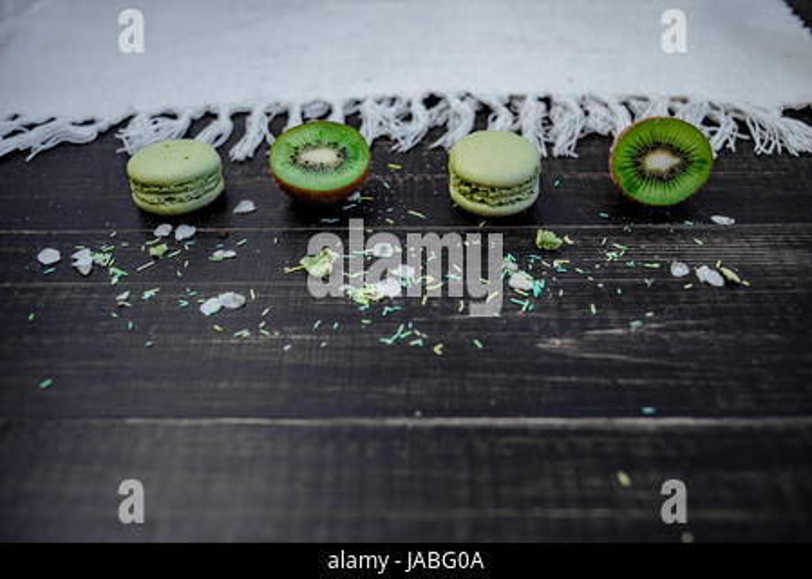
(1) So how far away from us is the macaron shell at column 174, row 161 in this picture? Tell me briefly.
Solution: 45.4 cm or so.
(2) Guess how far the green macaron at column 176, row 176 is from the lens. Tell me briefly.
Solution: Estimated at 44.8 cm.
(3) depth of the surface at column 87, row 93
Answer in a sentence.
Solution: It's roughly 54.7 cm from the lens.
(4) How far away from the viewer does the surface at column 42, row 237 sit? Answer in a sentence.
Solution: The camera is 45.1 cm from the surface at column 42, row 237.
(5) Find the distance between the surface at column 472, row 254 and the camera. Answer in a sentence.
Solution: That's 44.0 cm.
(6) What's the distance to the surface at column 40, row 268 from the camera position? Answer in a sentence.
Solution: The depth is 43.5 cm.
